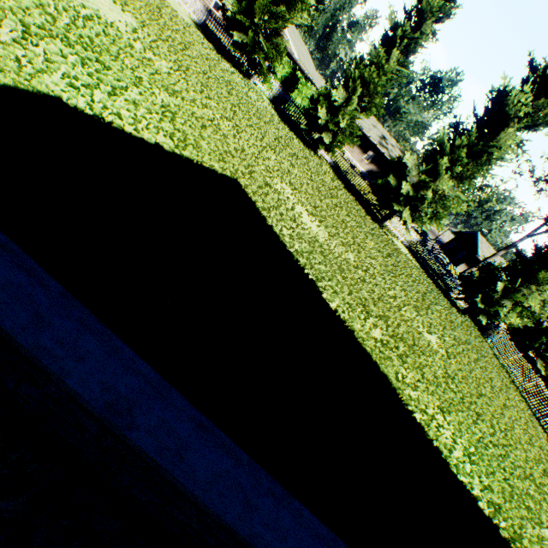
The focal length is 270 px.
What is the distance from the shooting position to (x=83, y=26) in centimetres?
625

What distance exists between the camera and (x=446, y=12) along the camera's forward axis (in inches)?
573

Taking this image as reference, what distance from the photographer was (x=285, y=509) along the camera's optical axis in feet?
5.50

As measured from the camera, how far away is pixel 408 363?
23.0 feet

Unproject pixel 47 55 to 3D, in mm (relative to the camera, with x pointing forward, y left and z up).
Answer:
(4527, 3742, 3615)

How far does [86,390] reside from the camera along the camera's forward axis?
1.41 metres

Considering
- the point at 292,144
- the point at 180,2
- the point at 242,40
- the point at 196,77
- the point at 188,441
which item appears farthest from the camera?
the point at 180,2

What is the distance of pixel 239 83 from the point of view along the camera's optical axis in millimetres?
15766

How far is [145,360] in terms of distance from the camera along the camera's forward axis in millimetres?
2582

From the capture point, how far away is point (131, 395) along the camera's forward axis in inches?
58.7

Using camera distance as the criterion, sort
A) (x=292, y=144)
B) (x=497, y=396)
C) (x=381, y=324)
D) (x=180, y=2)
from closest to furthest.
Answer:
1. (x=381, y=324)
2. (x=497, y=396)
3. (x=292, y=144)
4. (x=180, y=2)

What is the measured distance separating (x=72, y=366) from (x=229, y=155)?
699cm

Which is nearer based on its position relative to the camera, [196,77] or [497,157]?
[196,77]

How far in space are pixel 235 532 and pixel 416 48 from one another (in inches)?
831

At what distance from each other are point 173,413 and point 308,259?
17.7 ft

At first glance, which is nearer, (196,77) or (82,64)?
(82,64)

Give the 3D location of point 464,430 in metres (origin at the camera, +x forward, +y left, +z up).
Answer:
(6.85, -4.76, -3.91)

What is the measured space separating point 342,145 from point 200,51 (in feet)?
34.1

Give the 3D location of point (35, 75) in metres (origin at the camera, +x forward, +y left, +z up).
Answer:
(3.92, 3.41, 2.83)

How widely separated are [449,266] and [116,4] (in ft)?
123

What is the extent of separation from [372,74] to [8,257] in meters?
19.4

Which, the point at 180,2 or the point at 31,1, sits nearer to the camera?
the point at 31,1

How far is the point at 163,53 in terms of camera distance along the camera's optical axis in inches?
362
